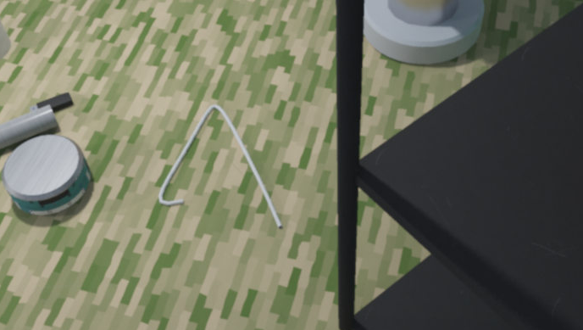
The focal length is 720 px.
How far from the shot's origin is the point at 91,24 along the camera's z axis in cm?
91.0

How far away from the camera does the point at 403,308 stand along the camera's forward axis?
642mm

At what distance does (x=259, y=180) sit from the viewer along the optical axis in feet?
2.437

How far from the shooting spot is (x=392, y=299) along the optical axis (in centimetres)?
64.7

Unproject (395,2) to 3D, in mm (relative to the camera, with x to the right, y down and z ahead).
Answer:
(117, -184, 818)

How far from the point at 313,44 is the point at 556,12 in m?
0.294

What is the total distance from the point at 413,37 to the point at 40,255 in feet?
1.519

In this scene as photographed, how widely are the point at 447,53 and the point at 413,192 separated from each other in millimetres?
417

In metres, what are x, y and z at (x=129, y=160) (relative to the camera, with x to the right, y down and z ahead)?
(-0.176, -0.005, 0.773)

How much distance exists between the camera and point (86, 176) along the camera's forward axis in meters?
0.745

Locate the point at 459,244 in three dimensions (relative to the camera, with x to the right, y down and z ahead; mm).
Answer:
(97, 46, 419)

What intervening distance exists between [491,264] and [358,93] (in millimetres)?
122

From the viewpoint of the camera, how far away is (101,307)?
669mm

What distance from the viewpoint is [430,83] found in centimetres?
81.5

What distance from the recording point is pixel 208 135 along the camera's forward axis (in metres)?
0.788

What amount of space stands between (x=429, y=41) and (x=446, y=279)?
28.4 centimetres

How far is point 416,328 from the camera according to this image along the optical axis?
2.065ft
